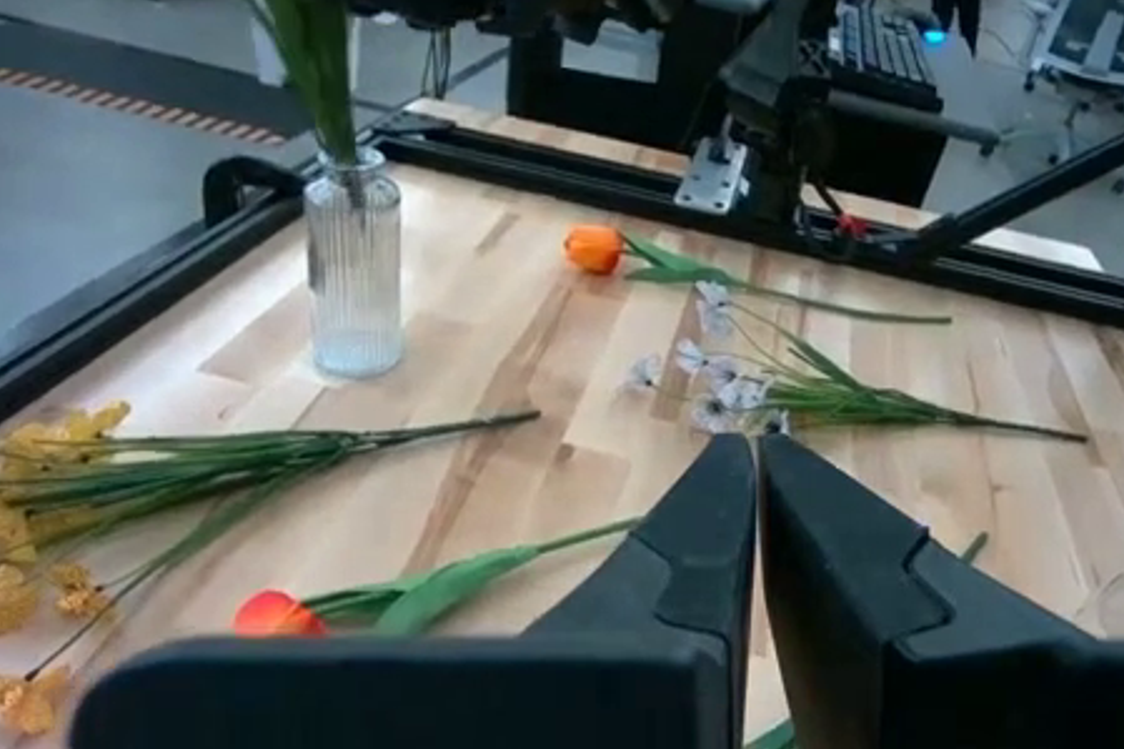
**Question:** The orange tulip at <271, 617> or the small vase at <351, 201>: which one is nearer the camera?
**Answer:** the orange tulip

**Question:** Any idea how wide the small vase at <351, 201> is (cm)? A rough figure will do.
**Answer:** 5 centimetres

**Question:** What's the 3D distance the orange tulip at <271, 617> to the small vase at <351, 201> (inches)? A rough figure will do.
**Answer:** 9 inches

